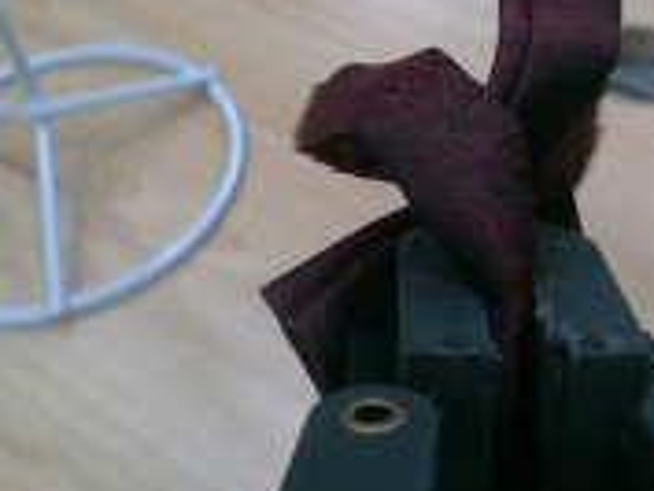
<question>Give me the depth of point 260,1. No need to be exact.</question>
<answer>Approximately 37 centimetres</answer>
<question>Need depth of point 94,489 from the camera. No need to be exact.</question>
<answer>Approximately 24 centimetres</answer>
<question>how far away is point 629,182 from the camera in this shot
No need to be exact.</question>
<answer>Approximately 28 centimetres</answer>
